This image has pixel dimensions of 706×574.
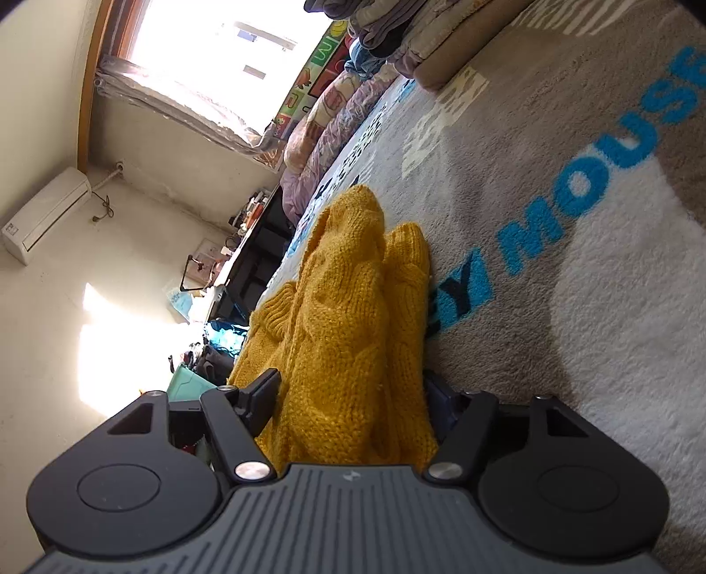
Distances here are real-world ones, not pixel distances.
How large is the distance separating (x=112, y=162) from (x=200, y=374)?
208.5 centimetres

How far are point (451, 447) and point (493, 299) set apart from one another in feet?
0.282

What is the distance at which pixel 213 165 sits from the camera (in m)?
2.057

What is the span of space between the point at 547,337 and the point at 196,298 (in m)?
2.031

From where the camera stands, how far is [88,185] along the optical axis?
1.841m

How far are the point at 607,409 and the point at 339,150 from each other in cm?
142.3

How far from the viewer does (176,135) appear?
6.167 feet

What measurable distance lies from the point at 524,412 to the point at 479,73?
0.346 meters

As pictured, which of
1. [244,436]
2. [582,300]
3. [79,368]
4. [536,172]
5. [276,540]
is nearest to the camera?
[276,540]

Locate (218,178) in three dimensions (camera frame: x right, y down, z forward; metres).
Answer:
(-0.947, -0.863, 2.139)

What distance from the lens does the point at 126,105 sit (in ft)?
5.524

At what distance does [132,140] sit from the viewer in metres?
1.911

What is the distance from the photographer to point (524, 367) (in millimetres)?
102

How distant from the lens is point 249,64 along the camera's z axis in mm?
1532

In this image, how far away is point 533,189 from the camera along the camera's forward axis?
132mm

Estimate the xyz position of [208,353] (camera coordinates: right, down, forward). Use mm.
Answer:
(-664, 262, 1442)

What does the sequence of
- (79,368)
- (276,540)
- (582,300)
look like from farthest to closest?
(79,368)
(582,300)
(276,540)

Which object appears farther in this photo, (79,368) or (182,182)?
(182,182)

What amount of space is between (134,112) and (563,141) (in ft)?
8.697

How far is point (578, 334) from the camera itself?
87mm

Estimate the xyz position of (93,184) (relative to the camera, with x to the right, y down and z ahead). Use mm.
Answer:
(-2093, -926, 1965)

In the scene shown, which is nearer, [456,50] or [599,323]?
[599,323]

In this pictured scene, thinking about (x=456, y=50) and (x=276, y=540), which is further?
(x=456, y=50)
